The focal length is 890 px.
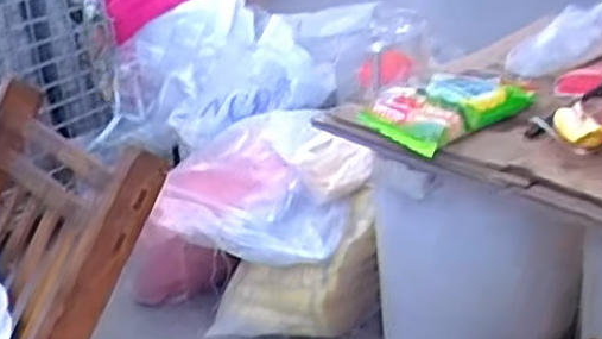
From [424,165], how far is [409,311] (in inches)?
10.51

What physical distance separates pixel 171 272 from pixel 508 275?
0.755m

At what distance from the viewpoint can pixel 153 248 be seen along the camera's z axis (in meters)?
1.659

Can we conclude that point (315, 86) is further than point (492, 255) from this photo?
Yes

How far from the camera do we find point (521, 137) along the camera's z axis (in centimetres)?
118.2

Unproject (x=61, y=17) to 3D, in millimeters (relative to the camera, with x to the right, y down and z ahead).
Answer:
(-492, -312, 1813)

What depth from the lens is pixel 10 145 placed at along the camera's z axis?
109.3cm

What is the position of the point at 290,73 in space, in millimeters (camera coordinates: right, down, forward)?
(-23, -203, 1881)

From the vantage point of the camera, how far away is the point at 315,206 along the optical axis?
1.503 metres

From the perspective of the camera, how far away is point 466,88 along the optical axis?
1.254 meters

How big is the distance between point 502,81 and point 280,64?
646 millimetres

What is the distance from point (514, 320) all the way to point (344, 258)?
1.244 feet

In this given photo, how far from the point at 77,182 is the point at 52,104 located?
94.5 centimetres

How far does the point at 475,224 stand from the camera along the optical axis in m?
1.152

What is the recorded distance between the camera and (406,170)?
1213 mm

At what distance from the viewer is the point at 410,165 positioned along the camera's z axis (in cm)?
120.0

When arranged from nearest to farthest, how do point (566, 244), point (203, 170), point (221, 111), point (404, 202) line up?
1. point (566, 244)
2. point (404, 202)
3. point (203, 170)
4. point (221, 111)

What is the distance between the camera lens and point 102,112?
6.383 ft

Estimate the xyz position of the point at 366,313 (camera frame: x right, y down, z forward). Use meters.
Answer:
(0.117, 0.258, 1.595)

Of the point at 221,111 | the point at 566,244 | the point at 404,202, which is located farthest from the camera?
the point at 221,111

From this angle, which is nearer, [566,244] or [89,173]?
[89,173]

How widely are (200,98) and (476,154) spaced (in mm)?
931

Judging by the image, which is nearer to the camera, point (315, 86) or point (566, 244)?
point (566, 244)
